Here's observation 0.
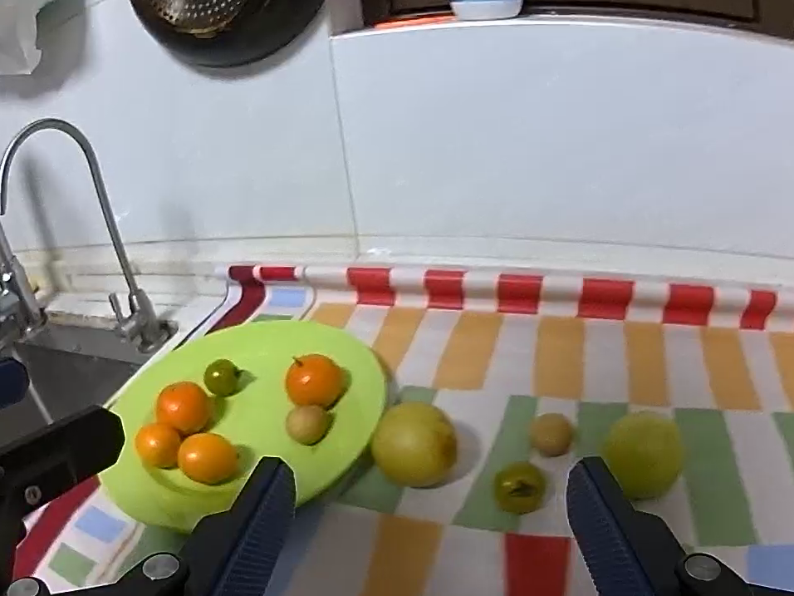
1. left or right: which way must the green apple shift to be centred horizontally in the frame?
left
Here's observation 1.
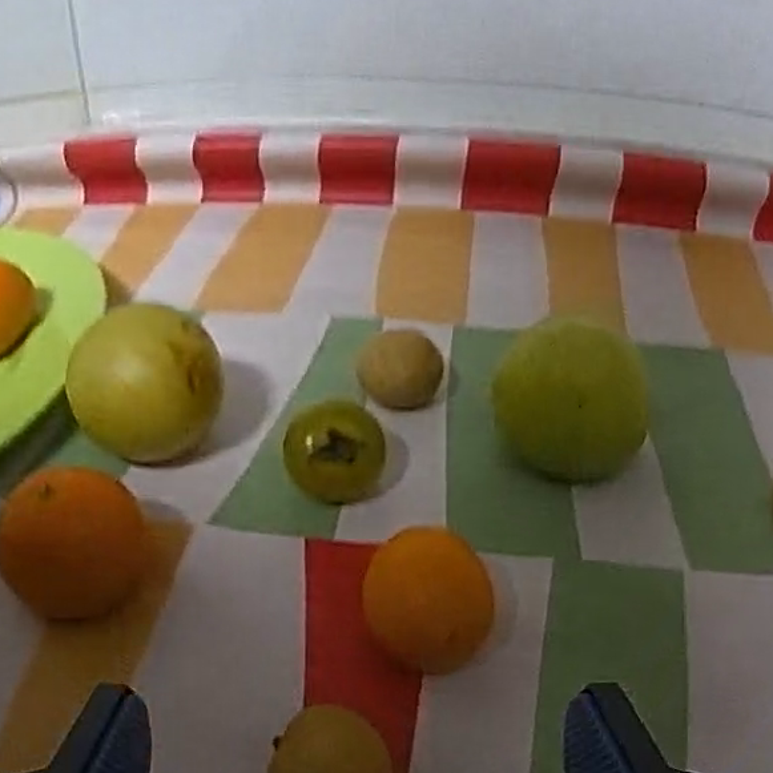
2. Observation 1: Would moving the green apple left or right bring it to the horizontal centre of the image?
left
